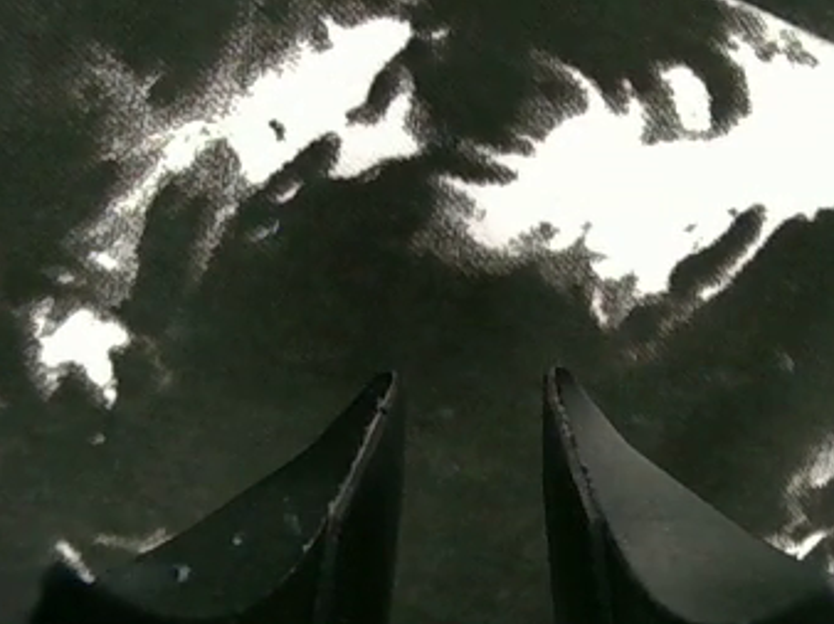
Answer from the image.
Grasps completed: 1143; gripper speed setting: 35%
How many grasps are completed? 1143 grasps
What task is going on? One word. Unclear
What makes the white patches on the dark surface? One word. Glare
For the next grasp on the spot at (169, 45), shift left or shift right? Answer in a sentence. Pretty sure it's left.
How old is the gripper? Can't tell from the photo
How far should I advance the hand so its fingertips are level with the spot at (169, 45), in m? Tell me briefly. 0.031 m or so.
